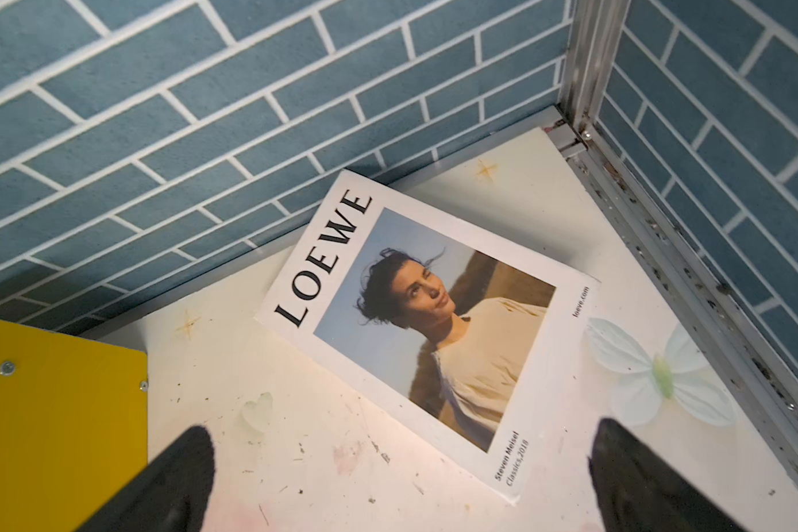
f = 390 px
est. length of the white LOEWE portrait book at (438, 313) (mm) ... 289
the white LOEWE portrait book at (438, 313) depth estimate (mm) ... 346
